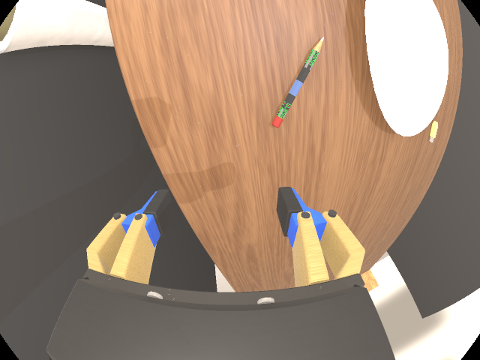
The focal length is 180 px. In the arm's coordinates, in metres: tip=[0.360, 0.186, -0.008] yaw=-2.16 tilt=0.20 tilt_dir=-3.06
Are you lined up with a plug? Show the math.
Plug: at (433, 130)
Where the gripper would land: (217, 147)
Gap right in the image ≈ 0.411 m
Gap up in the image ≈ 0.034 m
Image right, in the arm's axes = (cos(yaw), sin(yaw)) = (cos(-2.16), sin(-2.16)) = (-0.556, -0.831)
Image up, in the arm's axes = (-sin(yaw), cos(yaw)) = (0.831, -0.556)
Move = gap right · image right + gap up · image up = 0.411 · (-0.556, -0.831) + 0.034 · (0.831, -0.556) = (-0.200, -0.360) m
Goal = tip + move = (0.360, 0.186) + (-0.200, -0.360) = (0.160, -0.174) m
Length of the move = √((-0.200)² + (-0.360)²) = 0.412 m
Lined up (within 0.02 m)? 0.412 ≥ 0.02, so no
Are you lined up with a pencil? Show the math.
Pencil: at (297, 85)
Where the gripper would land: (217, 147)
Gap right in the image ≈ 0.074 m
Gap up in the image ≈ 0.062 m
Image right, in the arm's axes = (cos(yaw), sin(yaw)) = (cos(-2.16), sin(-2.16)) = (-0.556, -0.831)
Image up, in the arm's axes = (-sin(yaw), cos(yaw)) = (0.831, -0.556)
Move = gap right · image right + gap up · image up = 0.074 · (-0.556, -0.831) + 0.062 · (0.831, -0.556) = (0.010, -0.096) m
Goal = tip + move = (0.360, 0.186) + (0.010, -0.096) = (0.370, 0.090) m
Length of the move = √(0.010² + (-0.096)²) = 0.097 m
Lined up (within 0.02 m)? 0.097 ≥ 0.02, so no
